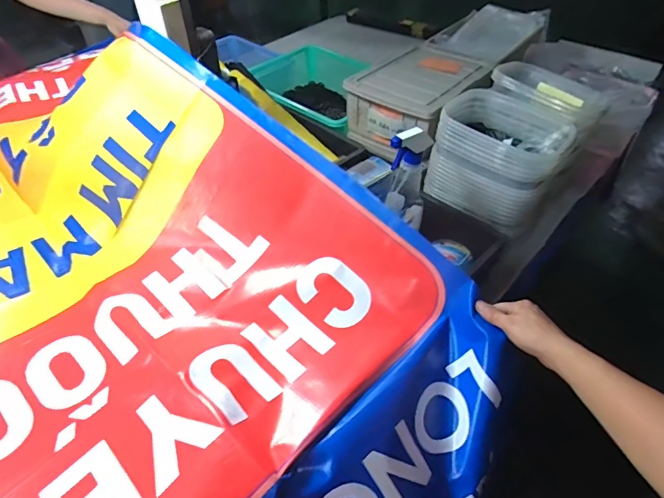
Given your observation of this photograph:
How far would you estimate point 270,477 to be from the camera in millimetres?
469

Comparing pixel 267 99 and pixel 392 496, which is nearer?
pixel 392 496

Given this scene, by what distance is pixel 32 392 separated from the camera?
571mm

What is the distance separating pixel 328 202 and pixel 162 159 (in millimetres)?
282

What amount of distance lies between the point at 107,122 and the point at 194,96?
0.574 feet

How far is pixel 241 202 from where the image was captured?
2.256 ft

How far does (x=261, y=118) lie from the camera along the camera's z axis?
658 millimetres

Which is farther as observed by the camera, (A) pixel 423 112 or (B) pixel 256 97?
(B) pixel 256 97

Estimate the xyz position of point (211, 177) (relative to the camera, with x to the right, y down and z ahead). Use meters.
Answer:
(-0.191, -0.114, 0.691)

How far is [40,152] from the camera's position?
768 millimetres

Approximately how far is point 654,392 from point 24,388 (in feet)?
2.392

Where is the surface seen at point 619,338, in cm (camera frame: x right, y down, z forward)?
(115.4, 36.0, 174.5)

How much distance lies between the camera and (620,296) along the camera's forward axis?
1.717 meters

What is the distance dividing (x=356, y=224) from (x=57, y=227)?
52.7cm

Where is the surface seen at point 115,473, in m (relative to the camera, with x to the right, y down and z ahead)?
(-0.243, 0.252, 0.489)

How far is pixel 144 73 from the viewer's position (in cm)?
70.9

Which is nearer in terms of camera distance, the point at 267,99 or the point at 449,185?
the point at 449,185

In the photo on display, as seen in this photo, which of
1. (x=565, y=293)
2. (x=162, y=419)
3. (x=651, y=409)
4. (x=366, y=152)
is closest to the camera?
(x=651, y=409)

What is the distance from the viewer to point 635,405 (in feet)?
1.333

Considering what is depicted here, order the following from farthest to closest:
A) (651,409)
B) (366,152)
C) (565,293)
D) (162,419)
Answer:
(565,293)
(366,152)
(162,419)
(651,409)

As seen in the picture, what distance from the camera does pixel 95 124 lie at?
73.9 cm

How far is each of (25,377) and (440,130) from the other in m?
0.747

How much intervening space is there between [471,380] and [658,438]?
0.235 meters
